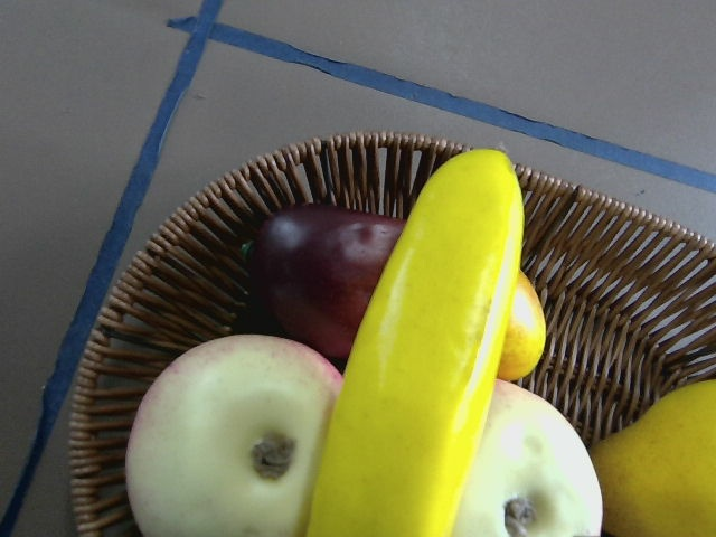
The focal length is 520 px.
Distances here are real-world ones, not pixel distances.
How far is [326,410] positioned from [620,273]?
15.5cm

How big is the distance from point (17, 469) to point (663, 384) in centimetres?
29.4

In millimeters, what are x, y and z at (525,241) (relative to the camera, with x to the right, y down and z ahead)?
(75, -12, 235)

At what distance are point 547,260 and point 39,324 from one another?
233mm

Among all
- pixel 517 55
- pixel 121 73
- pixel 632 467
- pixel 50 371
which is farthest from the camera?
pixel 517 55

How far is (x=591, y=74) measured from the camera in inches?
11.12

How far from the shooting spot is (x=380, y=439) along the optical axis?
130 mm

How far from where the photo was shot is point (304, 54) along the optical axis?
0.882ft

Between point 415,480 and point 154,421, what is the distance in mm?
83

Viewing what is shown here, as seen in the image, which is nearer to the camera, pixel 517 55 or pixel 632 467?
pixel 632 467

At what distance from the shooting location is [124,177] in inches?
9.78

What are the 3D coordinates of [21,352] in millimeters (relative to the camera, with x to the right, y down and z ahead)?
(-150, 38, 229)

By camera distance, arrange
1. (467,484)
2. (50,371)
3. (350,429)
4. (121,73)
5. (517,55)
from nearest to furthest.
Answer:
1. (350,429)
2. (467,484)
3. (50,371)
4. (121,73)
5. (517,55)

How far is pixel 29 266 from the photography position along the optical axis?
0.237 metres

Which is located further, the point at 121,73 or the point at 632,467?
the point at 121,73

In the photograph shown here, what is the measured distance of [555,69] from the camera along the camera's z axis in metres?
0.281

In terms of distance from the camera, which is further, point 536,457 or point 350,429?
point 536,457

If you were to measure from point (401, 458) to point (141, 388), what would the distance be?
122 millimetres

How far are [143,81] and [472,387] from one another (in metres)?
0.223

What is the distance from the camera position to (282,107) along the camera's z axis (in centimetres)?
26.2

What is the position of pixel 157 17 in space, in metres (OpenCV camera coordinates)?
(-0.104, -0.128, 0.266)

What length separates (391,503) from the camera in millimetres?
125

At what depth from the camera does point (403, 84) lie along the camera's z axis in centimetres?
27.0
